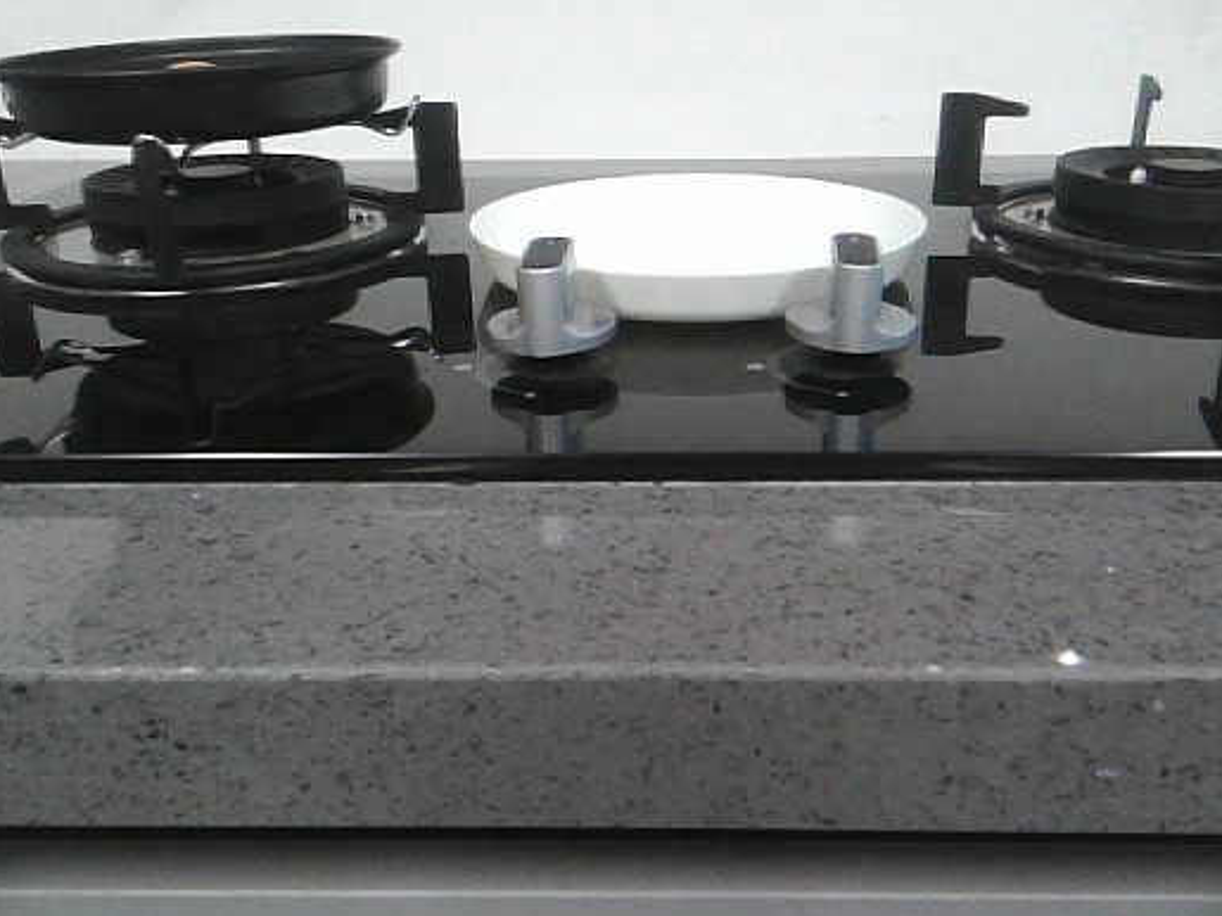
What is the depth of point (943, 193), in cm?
53.1
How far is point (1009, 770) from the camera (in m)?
0.239
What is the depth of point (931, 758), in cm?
23.7
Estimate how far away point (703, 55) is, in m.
0.763
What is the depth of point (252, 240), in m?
0.492
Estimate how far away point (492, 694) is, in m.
0.233
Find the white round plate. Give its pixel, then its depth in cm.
(634, 229), 55.6 cm
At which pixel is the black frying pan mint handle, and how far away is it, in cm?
(150, 88), 44.0 cm
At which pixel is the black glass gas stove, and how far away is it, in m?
(366, 316), 0.835 m
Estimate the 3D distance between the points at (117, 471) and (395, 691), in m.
0.132
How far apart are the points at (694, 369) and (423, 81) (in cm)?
46.3
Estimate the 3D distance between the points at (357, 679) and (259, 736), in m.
0.026
